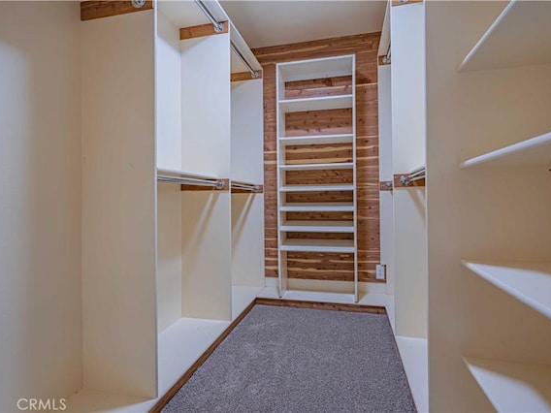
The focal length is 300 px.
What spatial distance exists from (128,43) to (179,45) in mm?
888

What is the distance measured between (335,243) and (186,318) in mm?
1372

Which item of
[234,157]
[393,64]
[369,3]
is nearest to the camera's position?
[393,64]

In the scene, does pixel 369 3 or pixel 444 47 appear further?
pixel 369 3

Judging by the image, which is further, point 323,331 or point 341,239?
point 341,239

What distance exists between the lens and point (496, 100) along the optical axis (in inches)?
44.3

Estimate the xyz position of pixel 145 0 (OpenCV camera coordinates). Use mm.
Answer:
(-574, -907, 1334)

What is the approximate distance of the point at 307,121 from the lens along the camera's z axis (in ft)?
9.49

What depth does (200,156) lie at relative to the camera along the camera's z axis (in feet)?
7.09

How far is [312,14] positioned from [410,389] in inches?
105

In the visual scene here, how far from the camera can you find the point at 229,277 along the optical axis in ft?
6.92

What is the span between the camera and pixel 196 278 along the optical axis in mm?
2151

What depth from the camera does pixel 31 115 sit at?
46.6 inches

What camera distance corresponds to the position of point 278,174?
2.57m

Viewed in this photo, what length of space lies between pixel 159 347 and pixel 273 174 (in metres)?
1.73

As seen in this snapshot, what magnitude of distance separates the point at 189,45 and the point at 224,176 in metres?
0.98

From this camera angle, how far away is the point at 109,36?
1.40 metres

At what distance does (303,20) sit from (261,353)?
2565mm

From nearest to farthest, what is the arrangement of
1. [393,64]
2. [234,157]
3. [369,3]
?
[393,64] → [369,3] → [234,157]

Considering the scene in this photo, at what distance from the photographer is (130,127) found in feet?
4.49

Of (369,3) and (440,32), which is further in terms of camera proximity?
(369,3)

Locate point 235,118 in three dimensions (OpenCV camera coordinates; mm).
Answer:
(-393, -859, 2968)

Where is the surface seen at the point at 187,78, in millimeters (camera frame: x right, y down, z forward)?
(-628, -920, 2170)
